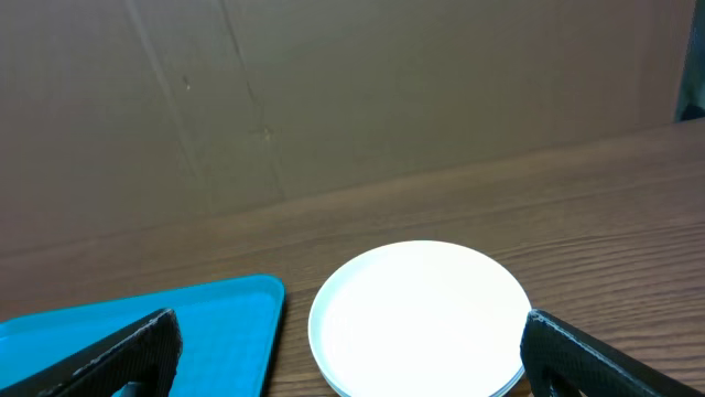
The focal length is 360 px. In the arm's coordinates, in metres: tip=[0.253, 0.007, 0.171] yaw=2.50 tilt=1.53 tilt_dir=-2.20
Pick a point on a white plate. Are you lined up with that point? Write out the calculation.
White plate: at (420, 310)
Spot straight below the gripper: below the picture
Error right in the picture ≈ 0.026 m
Error up in the picture ≈ 0.183 m
Picture right, in the arm's axes = (cos(yaw), sin(yaw)) = (cos(2.50), sin(2.50)) = (-0.801, 0.598)
Picture up, in the arm's axes = (-sin(yaw), cos(yaw)) = (-0.598, -0.801)
Move = error right · picture right + error up · picture up = 0.026 · (-0.801, 0.598) + 0.183 · (-0.598, -0.801) = (-0.130, -0.131) m
New position = tip + move = (0.253, 0.007) + (-0.130, -0.131) = (0.123, -0.124) m
Length of the move = √((-0.130)² + (-0.131)²) = 0.185 m
Lined up (within 0.02 m)? 0.185 ≥ 0.02, so no
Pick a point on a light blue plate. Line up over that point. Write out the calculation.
Light blue plate: at (228, 310)
Spot straight below the gripper: below the picture
Error right in the picture ≈ -0.185 m
Error up in the picture ≈ 0.235 m
Picture right, in the arm's axes = (cos(yaw), sin(yaw)) = (cos(2.50), sin(2.50)) = (-0.801, 0.598)
Picture up, in the arm's axes = (-sin(yaw), cos(yaw)) = (-0.598, -0.801)
Move = error right · picture right + error up · picture up = -0.185 · (-0.801, 0.598) + 0.235 · (-0.598, -0.801) = (0.008, -0.299) m
New position = tip + move = (0.253, 0.007) + (0.008, -0.299) = (0.261, -0.292) m
Length of the move = √(0.008² + (-0.299)²) = 0.299 m
Lined up to begin with (within 0.02 m)? 0.299 ≥ 0.02, so no
